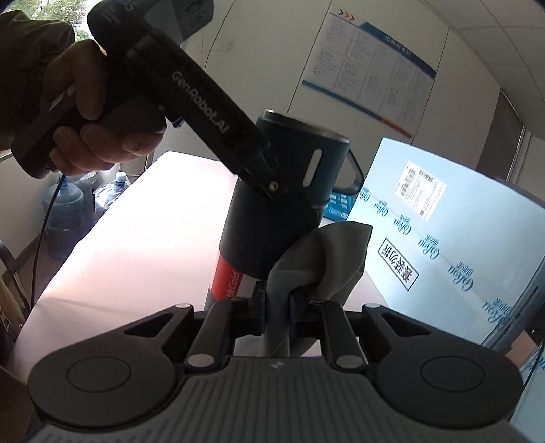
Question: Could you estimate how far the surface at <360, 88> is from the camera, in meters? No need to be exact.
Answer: Close to 1.73 m.

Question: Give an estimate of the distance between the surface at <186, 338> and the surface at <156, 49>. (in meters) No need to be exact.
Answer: Approximately 0.11 m.

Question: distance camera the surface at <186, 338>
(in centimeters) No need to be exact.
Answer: 8 cm.

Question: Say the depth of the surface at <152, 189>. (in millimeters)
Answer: 505 mm.

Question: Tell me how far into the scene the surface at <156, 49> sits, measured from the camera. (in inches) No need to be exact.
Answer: 3 in from the camera.

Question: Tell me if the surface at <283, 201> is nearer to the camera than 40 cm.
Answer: yes

